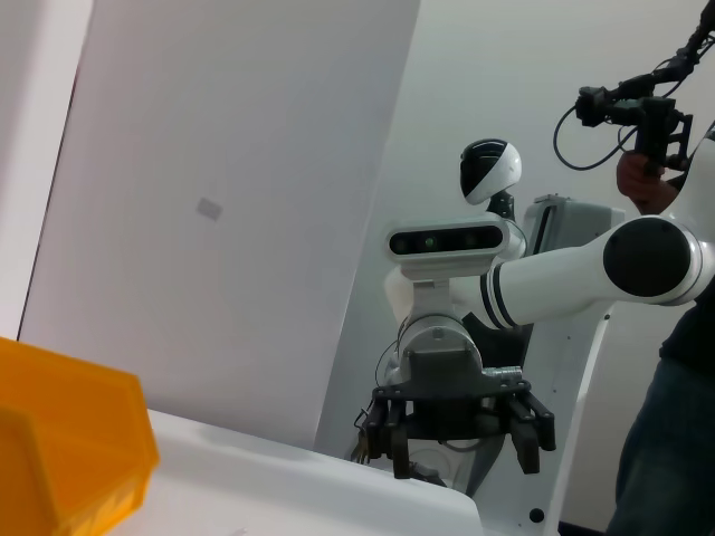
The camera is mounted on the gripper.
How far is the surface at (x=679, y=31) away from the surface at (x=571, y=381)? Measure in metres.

1.51

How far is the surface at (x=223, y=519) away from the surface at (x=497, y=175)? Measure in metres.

1.64

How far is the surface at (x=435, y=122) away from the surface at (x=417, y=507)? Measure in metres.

2.09

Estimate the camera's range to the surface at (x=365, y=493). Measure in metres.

0.74

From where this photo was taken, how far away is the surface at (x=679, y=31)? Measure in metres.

2.61

